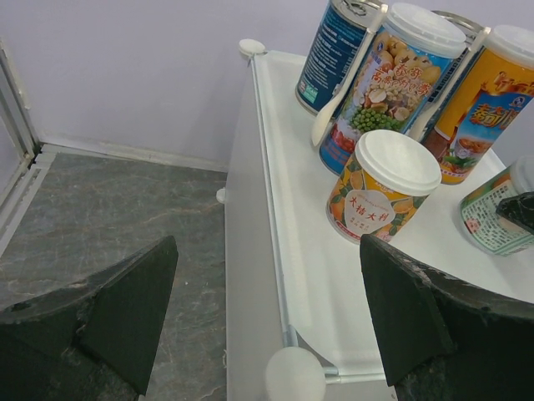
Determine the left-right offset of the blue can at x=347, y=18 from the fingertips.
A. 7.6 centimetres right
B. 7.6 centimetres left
A
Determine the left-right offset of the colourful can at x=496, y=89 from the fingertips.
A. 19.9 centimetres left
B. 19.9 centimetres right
B
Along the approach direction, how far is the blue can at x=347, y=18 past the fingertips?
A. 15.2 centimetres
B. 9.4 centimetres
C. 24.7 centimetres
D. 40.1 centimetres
C
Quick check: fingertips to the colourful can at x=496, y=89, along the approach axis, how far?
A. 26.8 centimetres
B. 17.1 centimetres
B
